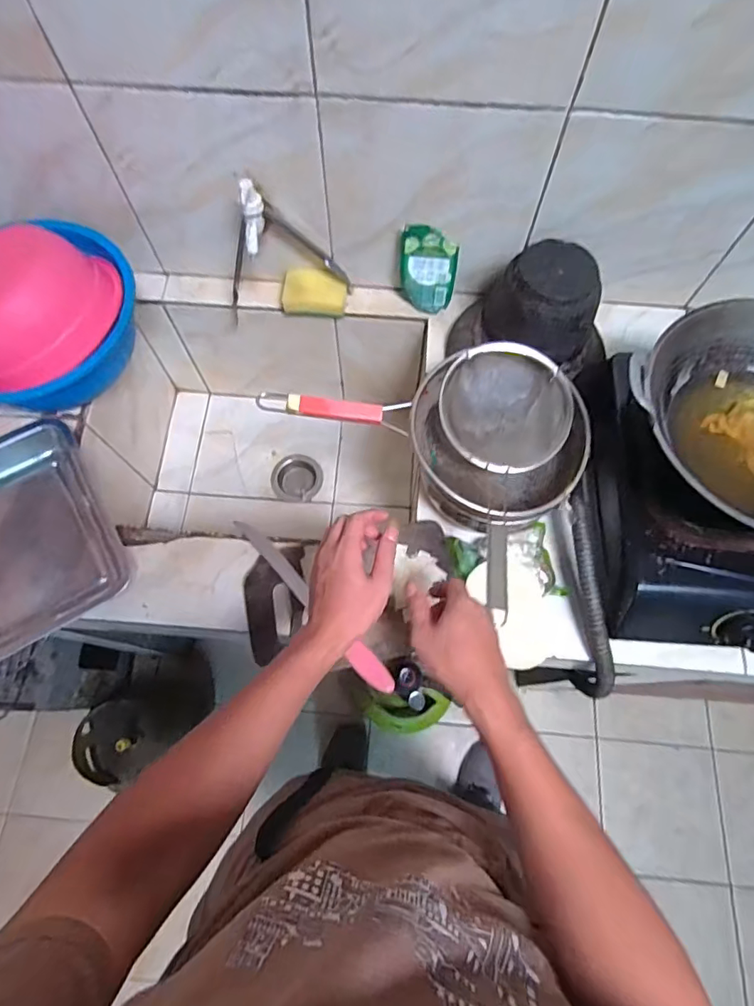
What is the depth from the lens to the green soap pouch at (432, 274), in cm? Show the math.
Edge pixels: (427, 225), (427, 314)
Actual size parallel to the image plane ≈ 14.3 cm
Size in the image = 314 - 225 = 89 px
Focal length ≈ 510 px
Depth = focal length · actual size / size in the image = 510 · 14.3 / 89 = 81.9 cm
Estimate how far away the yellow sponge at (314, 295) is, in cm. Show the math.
Edge pixels: (280, 293), (348, 293)
Actual size parallel to the image plane ≈ 11.5 cm
Size in the image = 348 - 280 = 68 px
Depth = focal length · actual size / size in the image = 510 · 11.5 / 68 = 86.2 cm
